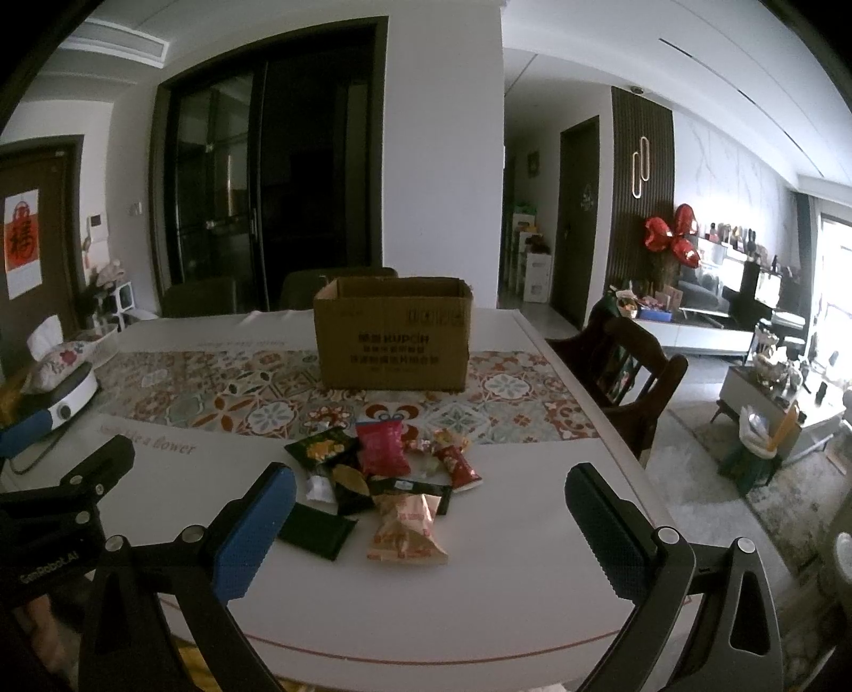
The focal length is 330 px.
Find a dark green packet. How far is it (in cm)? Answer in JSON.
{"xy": [318, 532], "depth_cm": 26.5}
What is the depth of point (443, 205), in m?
1.463
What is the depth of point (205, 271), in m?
1.659
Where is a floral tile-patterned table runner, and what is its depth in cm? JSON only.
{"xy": [516, 397], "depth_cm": 50.0}
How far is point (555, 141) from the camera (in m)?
2.915
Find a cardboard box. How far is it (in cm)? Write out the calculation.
Location: (386, 332)
Opposite edges: (316, 334), (469, 334)
Apparent size = 469 − 316 = 153 px
Actual size ≈ 22.5 cm
Depth = focal length × actual size ÷ apparent size = 330 × 22.5 ÷ 153 = 48.5 cm
